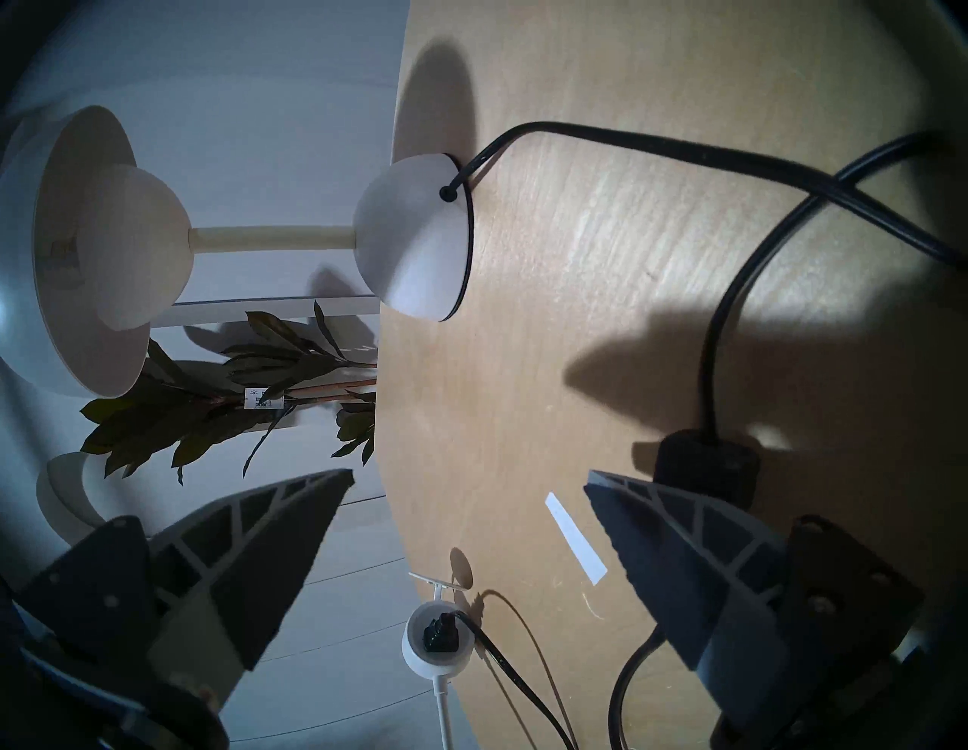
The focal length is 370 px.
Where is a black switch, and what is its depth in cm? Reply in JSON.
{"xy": [705, 460], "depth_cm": 9.0}
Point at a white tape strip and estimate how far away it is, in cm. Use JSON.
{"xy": [577, 539], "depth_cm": 16.3}
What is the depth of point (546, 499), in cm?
18.2
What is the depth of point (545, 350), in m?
0.170
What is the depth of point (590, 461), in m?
0.152
